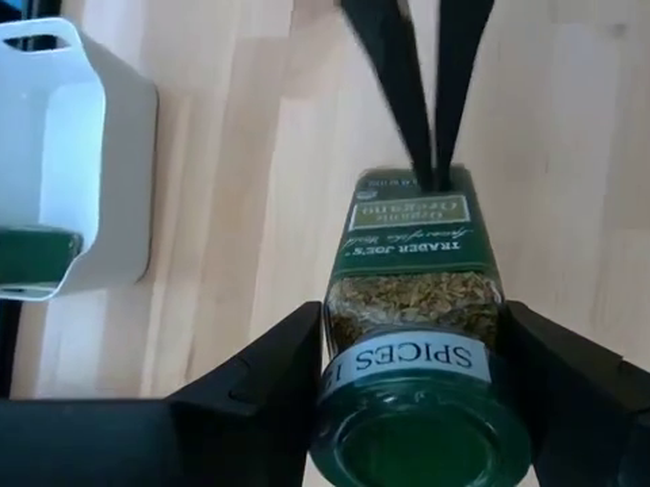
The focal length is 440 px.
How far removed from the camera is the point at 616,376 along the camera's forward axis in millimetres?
64

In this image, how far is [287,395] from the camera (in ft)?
0.249

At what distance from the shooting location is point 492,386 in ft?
0.246

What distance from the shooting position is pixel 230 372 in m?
0.070

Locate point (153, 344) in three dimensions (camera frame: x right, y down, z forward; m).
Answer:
(-0.141, 0.084, 0.374)

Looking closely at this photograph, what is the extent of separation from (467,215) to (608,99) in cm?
21.4

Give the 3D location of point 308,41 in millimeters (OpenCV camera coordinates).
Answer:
(-12, -155, 338)

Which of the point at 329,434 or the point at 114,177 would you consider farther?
the point at 114,177

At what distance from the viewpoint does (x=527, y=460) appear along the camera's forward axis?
0.252 feet

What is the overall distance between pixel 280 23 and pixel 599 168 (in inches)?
10.06

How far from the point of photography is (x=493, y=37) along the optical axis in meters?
0.289

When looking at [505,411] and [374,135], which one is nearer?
[505,411]

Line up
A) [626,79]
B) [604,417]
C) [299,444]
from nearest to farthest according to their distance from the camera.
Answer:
1. [604,417]
2. [299,444]
3. [626,79]

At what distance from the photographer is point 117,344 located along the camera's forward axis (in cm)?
38.7

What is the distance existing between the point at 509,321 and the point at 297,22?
0.318 metres

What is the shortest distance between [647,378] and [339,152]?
27.8cm

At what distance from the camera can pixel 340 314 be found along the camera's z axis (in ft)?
0.330
